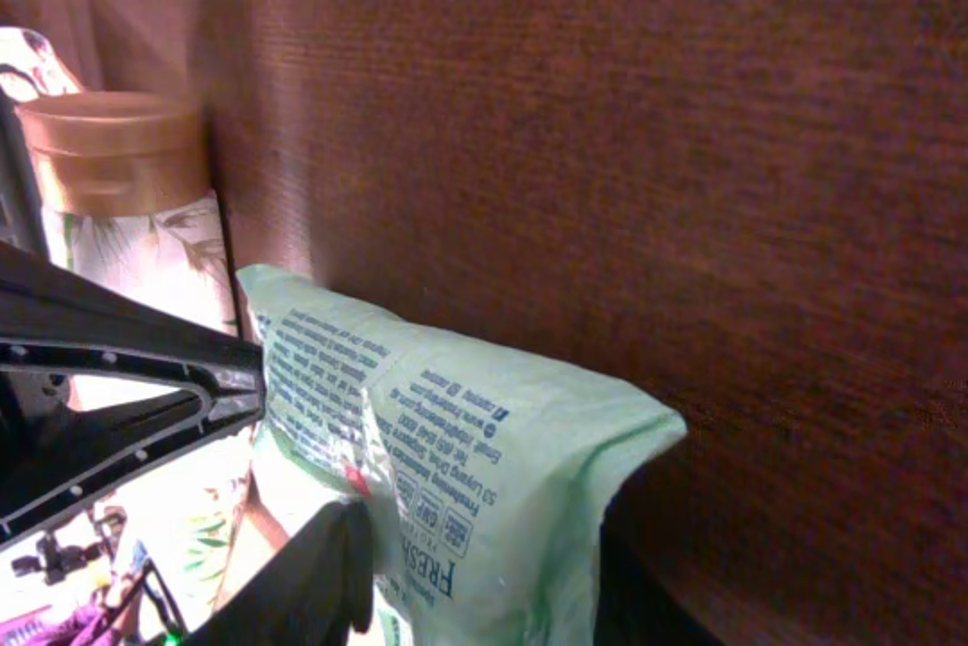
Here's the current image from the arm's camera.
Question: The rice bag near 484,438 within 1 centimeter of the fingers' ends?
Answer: Nope

